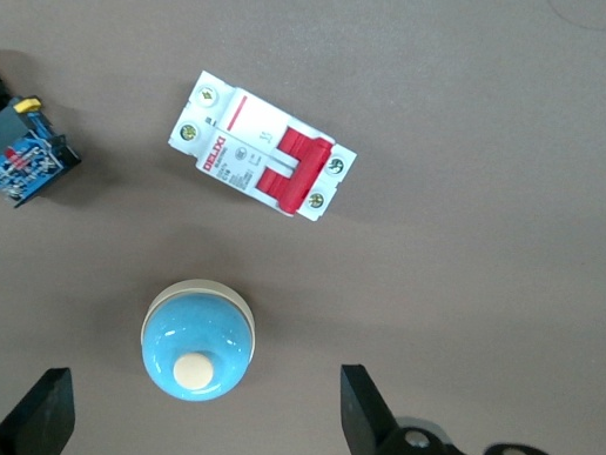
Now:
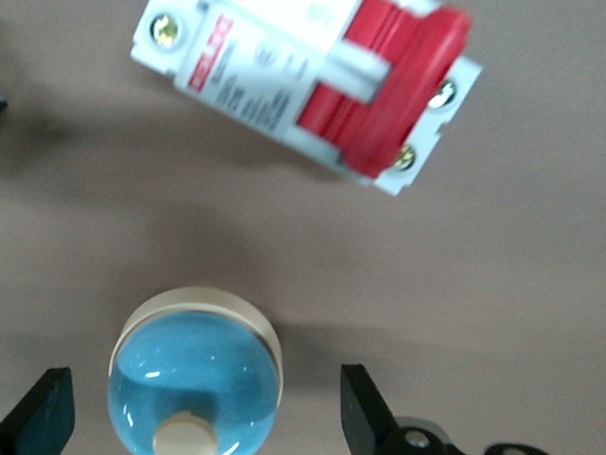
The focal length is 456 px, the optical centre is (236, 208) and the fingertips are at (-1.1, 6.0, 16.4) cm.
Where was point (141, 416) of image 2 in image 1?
[164, 357]
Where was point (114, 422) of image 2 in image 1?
[146, 362]
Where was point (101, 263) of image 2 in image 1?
[138, 259]
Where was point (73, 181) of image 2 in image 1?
[121, 210]
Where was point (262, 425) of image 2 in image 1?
[243, 362]
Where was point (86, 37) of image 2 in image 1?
[132, 121]
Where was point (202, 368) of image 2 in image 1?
[204, 327]
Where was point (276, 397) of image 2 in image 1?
[251, 346]
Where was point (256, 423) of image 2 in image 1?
[239, 361]
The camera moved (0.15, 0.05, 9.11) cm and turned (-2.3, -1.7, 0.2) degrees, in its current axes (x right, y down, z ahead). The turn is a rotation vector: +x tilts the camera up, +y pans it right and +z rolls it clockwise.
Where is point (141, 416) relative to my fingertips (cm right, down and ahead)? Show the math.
In image 1: (164, 357)
Lens distortion: small
With the camera's turn undone = (164, 357) rotated by (2.3, 1.7, -0.2) degrees = (179, 337)
Shift in y = 337 - 416 = -79 px
Pixels from centre = 337 - 208 = 129 px
Depth = (focal length * move down - pixels from centre * move ahead) / shift = (456 * 0.05 - 129 * 9.11) / (-79) = (22.8 - 1175.19) / (-79) = -1152.39 / (-79) = 14.6 cm
Right of the camera = (x - centre x) * depth / focal length = (141 - 236) * 14.6 / 456 = -3.0 cm
Down from the camera = (y - centre y) * depth / focal length = (416 - 208) * 14.6 / 456 = 6.7 cm
From the fingertips = (right, down, depth) - fingertips = (-3.0, 6.7, 14.6) - (-1.1, 6.0, 16.4) = (-1.9, 0.7, -1.8) cm
Would the fingertips close on that exact spot? maybe
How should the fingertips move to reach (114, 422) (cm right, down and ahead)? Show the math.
In image 1: (146, 362)
Lens distortion: small
With the camera's turn undone = (146, 362) rotated by (2.3, 1.7, -0.2) degrees = (162, 341)
Shift in y = 341 - 422 = -81 px
Pixels from centre = 341 - 208 = 133 px
Depth = (focal length * move down - pixels from centre * move ahead) / shift = (456 * 0.05 - 133 * 9.11) / (-81) = (22.8 - 1211.63) / (-81) = -1188.83 / (-81) = 14.7 cm
Right of the camera = (x - centre x) * depth / focal length = (114 - 236) * 14.7 / 456 = -3.9 cm
Down from the camera = (y - centre y) * depth / focal length = (422 - 208) * 14.7 / 456 = 6.9 cm
From the fingertips = (right, down, depth) - fingertips = (-3.9, 6.9, 14.7) - (-1.1, 6.0, 16.4) = (-2.8, 0.9, -1.7) cm
Would the fingertips close on that exact spot? maybe
